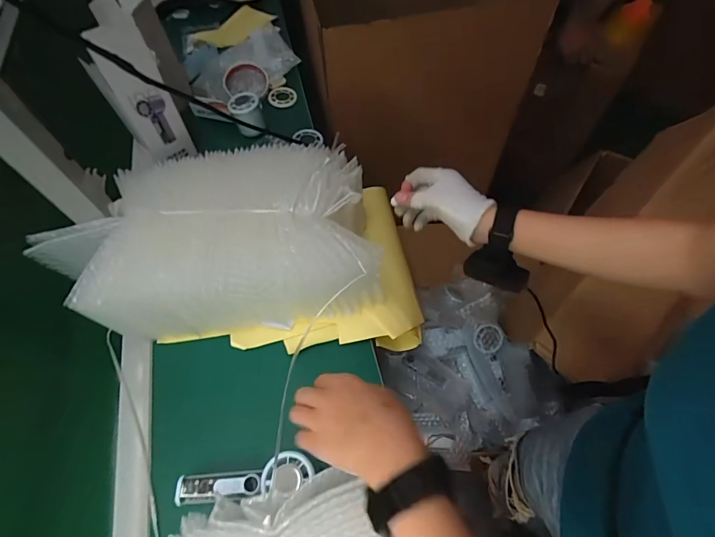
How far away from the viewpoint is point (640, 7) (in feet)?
3.590

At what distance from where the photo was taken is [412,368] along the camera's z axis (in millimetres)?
756

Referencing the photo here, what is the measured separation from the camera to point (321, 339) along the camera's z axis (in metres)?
0.542

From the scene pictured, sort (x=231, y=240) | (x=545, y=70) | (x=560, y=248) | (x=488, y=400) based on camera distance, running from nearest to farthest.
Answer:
(x=560, y=248) → (x=231, y=240) → (x=488, y=400) → (x=545, y=70)

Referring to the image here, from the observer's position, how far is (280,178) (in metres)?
0.511

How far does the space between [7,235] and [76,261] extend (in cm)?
35.5

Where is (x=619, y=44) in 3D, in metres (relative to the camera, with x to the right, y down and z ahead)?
(0.743, -0.636, 1.116)

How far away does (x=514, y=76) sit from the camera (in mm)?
758

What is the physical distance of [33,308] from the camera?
78.5 centimetres

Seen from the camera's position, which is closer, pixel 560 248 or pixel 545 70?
pixel 560 248

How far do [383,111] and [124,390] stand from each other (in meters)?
0.691

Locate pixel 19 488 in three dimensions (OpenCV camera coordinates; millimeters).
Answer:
(-594, 385, 691)

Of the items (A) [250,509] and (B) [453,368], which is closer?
(A) [250,509]

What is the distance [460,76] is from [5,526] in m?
1.113

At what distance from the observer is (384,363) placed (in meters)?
0.746

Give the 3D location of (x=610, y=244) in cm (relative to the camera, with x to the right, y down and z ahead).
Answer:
(24.6, -2.3, 38.2)

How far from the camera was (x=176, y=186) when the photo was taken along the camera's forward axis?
526 millimetres

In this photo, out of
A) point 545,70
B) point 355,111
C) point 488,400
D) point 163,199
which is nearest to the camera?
point 163,199

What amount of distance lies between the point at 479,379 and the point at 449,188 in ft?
1.528

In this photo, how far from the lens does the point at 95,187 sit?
0.506m

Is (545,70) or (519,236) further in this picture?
(545,70)

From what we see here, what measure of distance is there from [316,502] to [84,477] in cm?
65.6
